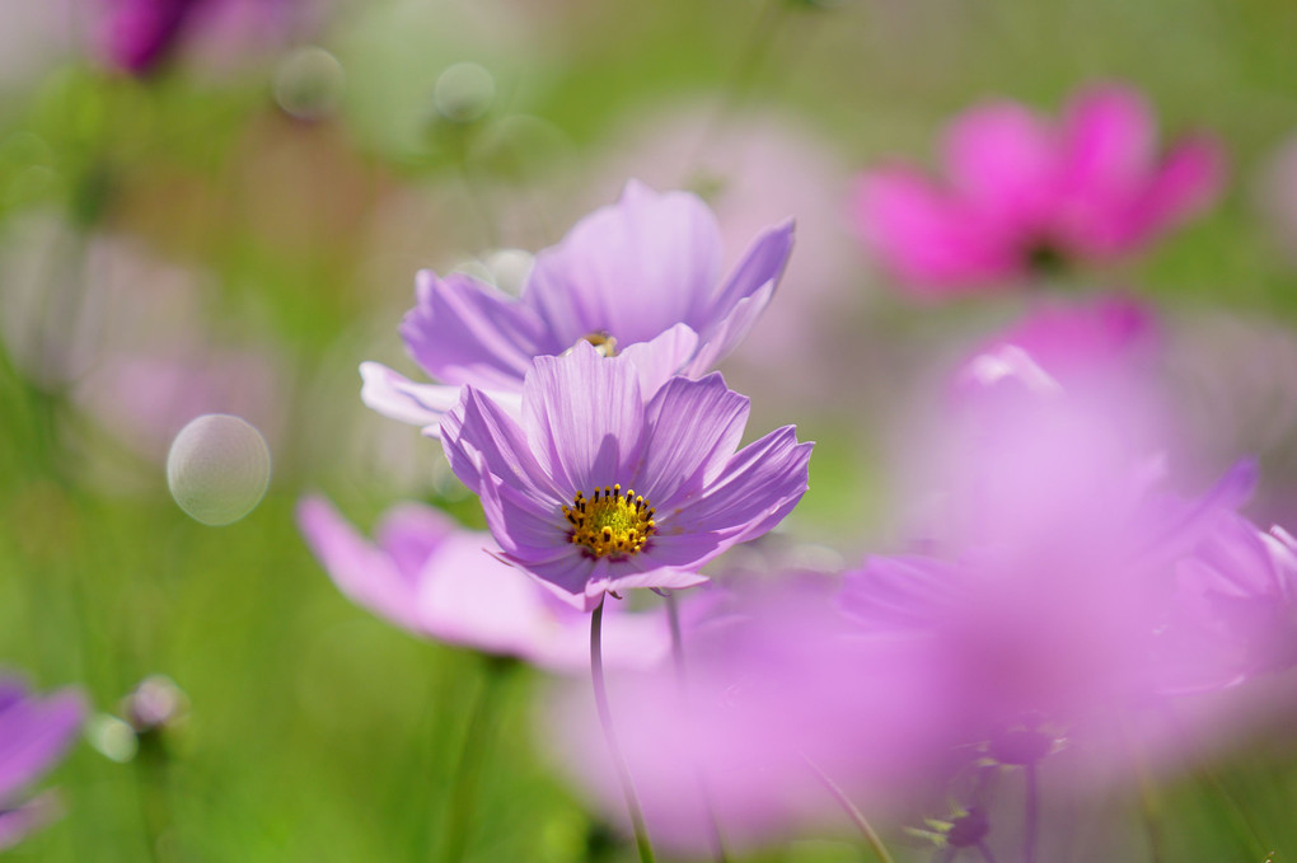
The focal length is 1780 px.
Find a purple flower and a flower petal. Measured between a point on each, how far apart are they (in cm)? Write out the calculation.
Purple flower: pixel (586, 301), depth ~ 28.7 cm
Flower petal: pixel (630, 268), depth ~ 28.4 cm
Offset in the image plane ~ 0.9 cm
Depth offset = 28.7 - 28.4 = 0.3 cm
Straight-line distance = sqrt(offset in the image plane**2 + depth offset**2) = sqrt(0.9**2 + 0.3**2) = 0.9 cm
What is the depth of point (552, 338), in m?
0.286
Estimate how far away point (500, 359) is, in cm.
28.1
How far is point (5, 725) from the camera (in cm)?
30.1
